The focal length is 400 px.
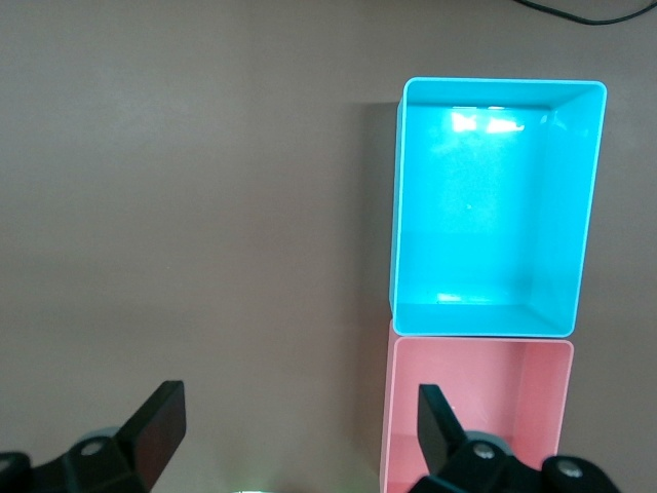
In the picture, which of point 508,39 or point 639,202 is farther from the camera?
point 639,202

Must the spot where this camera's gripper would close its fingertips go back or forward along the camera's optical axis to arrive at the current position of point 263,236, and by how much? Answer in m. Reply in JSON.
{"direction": "forward", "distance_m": 0.433}

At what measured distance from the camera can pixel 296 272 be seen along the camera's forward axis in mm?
607

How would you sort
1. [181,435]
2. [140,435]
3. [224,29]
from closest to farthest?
1. [140,435]
2. [181,435]
3. [224,29]

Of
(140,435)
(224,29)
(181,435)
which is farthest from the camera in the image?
(224,29)

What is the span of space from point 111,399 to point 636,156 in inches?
35.20

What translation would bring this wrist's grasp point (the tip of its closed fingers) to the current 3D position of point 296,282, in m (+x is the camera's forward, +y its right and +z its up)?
(0.446, -0.043, 0.006)

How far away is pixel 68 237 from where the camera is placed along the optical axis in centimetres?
59.7

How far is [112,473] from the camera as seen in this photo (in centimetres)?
9.6

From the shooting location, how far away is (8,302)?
2.019 feet

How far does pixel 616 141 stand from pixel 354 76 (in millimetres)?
391

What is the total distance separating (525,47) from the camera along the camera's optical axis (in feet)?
1.801

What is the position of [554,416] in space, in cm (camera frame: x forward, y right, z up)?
(55.0, 31.3, -23.5)

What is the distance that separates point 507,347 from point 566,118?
347 millimetres

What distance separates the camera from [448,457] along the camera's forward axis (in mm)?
112

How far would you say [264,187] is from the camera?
22.99 inches

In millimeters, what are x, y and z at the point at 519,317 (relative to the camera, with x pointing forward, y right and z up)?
(567, 271, -100)

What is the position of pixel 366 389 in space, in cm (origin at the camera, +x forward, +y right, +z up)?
(64.1, 5.8, -22.9)

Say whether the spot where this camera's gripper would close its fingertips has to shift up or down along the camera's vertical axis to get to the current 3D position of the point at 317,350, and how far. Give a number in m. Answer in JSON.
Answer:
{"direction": "down", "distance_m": 0.103}

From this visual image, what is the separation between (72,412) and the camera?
0.649m

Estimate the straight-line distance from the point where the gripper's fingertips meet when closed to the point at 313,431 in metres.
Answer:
0.549

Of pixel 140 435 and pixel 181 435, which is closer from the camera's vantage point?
pixel 140 435

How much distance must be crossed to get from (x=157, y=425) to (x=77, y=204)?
1.894 ft

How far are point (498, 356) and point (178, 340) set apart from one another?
0.508m

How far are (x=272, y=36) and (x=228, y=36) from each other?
0.061 metres

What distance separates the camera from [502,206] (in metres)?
0.586

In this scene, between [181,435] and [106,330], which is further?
[106,330]
